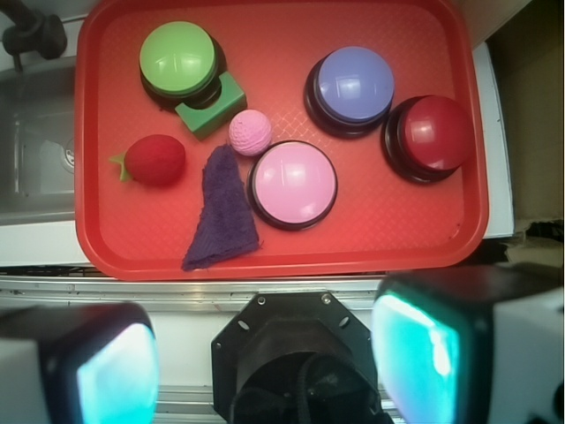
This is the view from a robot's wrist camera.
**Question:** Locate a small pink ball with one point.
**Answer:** <249, 132>

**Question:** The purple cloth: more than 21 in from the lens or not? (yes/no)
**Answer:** No

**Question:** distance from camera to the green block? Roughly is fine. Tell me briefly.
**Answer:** Approximately 10 in.

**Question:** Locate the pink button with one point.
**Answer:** <292, 184>

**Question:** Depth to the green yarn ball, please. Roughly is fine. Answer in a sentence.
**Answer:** I can't answer that: there isn't a green yarn ball in the photo.

